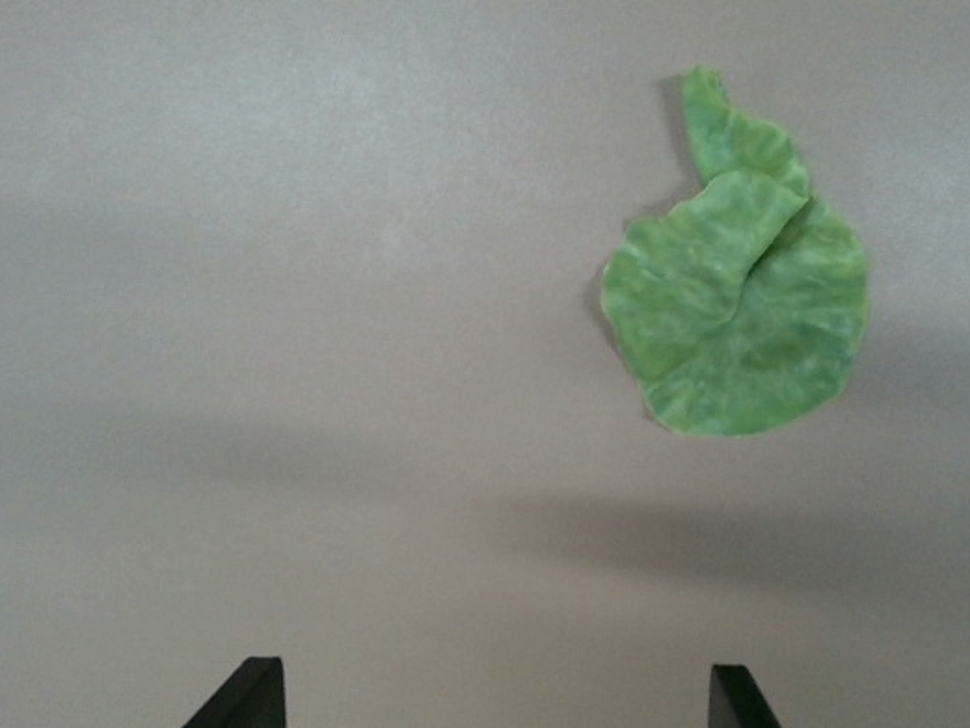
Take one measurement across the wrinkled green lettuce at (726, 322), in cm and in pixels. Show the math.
True size ≈ 12.3 cm
Edges: (681, 433), (796, 154)
Size in pixels = √((796 − 681)² + (433 − 154)²) = 302 px
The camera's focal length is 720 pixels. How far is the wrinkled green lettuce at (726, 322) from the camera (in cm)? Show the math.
Depth = focal length × true size ÷ size in pixels = 720 × 12.3 ÷ 302 = 29.3 cm
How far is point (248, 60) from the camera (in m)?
0.292
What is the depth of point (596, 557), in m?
0.343
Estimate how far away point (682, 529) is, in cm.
33.6
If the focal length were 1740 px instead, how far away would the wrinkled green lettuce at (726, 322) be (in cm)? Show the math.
Depth = focal length × true size ÷ size in pixels = 1740 × 12.3 ÷ 302 = 70.9 cm
